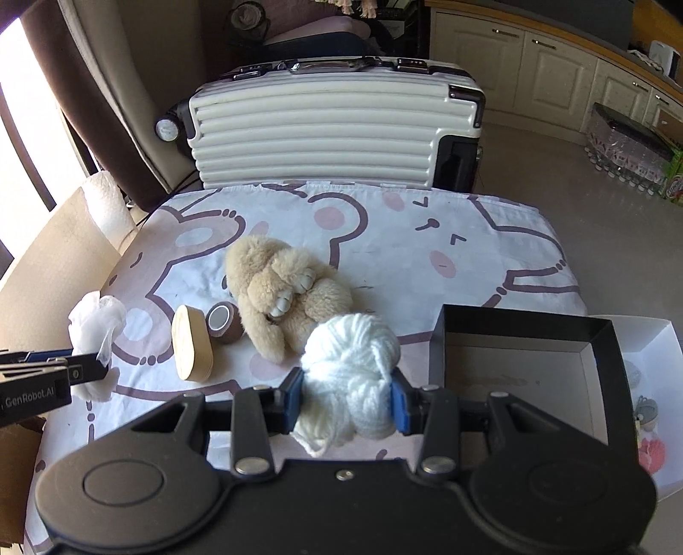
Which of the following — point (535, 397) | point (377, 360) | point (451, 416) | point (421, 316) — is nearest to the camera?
point (451, 416)

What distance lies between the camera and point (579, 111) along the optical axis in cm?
89.8

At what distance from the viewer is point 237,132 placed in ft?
1.429

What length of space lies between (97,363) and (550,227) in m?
0.579

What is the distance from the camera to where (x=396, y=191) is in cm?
46.7

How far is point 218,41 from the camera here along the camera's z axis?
1.696 feet

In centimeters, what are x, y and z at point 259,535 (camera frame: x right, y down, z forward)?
(-1.4, 3.8, 3.9)

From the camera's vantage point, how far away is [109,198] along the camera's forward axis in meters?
0.418

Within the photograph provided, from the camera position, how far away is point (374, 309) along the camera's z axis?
35.2cm

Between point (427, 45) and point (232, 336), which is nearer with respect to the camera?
point (232, 336)

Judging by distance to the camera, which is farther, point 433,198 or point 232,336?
point 433,198

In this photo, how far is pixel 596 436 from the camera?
0.764ft

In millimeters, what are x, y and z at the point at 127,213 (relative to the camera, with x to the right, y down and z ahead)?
(-406, -153, 470)

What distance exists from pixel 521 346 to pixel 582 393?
96mm

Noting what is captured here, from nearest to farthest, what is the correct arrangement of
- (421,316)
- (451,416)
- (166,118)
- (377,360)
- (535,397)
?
(451,416)
(377,360)
(535,397)
(421,316)
(166,118)

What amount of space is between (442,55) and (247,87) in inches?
36.31

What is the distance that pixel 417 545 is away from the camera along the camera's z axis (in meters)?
0.037

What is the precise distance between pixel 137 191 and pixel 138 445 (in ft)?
2.049

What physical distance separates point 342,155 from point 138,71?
39.0 centimetres

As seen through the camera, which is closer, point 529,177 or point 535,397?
point 535,397

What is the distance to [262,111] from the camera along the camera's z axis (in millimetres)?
405

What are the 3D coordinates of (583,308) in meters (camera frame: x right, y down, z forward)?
(0.317, 0.017, 0.343)

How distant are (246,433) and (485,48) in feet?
4.352
